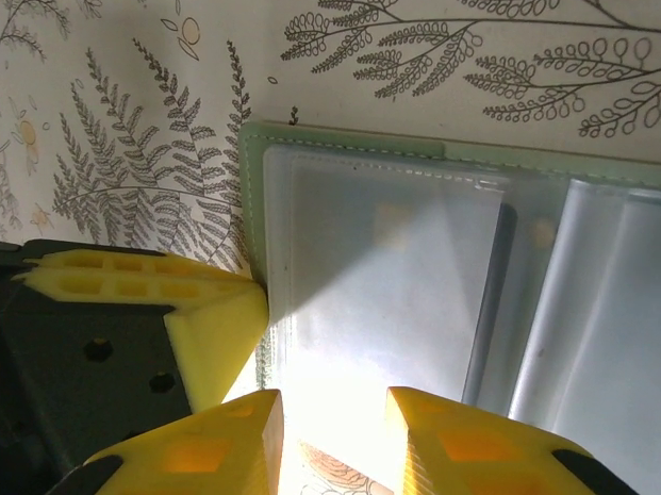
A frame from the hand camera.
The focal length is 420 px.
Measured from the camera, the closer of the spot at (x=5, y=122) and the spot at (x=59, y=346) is the spot at (x=59, y=346).
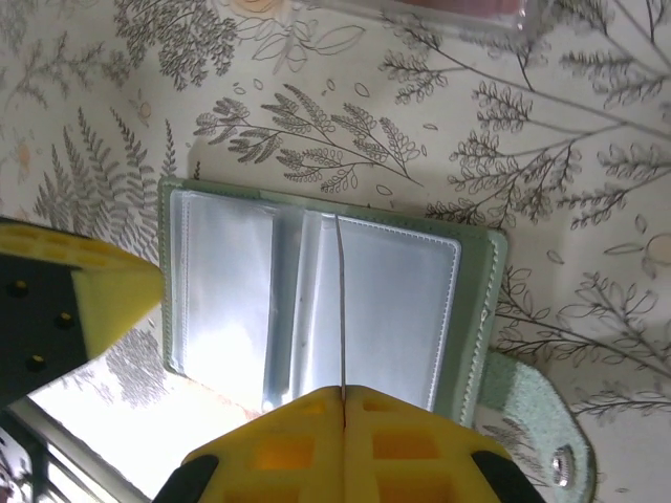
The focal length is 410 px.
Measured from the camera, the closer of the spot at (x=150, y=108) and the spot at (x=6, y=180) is the spot at (x=150, y=108).
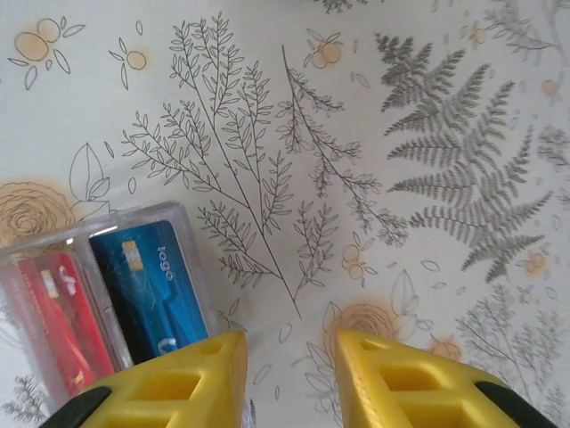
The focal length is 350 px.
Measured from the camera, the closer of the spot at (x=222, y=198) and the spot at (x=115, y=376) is the spot at (x=115, y=376).
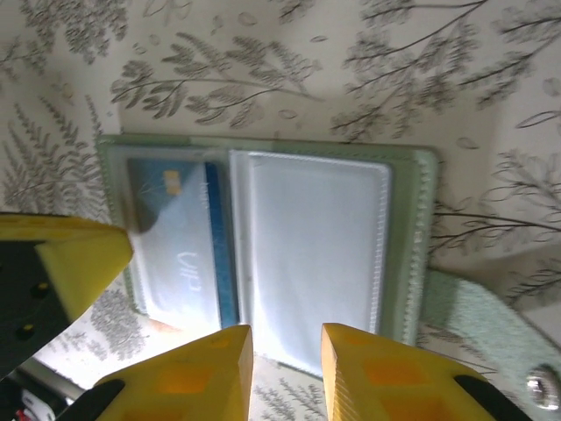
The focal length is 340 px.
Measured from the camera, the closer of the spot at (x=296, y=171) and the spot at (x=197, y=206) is the spot at (x=296, y=171).
